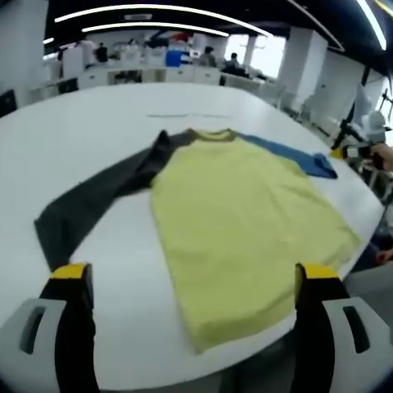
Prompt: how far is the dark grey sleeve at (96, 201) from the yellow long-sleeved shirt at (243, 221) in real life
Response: 21.7 cm

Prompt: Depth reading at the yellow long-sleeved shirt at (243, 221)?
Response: 24.2 cm

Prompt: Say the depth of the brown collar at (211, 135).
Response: 40.9 cm

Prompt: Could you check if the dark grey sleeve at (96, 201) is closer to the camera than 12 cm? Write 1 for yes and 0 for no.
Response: 0

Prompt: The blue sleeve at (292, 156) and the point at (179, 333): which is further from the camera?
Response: The blue sleeve at (292, 156)

